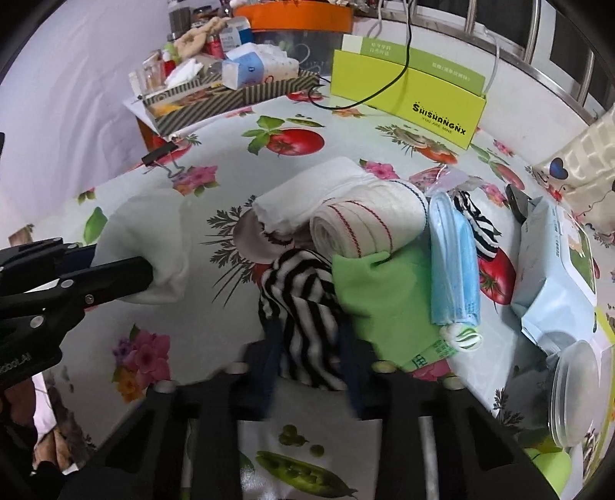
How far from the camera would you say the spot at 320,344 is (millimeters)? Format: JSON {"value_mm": 105}
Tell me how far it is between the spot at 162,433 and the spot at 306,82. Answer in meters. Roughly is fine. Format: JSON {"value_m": 0.50}
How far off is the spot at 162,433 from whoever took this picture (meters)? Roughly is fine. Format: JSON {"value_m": 0.04}
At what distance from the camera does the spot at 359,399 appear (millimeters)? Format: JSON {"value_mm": 67}
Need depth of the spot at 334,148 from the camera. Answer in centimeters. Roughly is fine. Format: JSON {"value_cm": 24}
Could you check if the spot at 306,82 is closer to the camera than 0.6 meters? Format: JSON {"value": true}
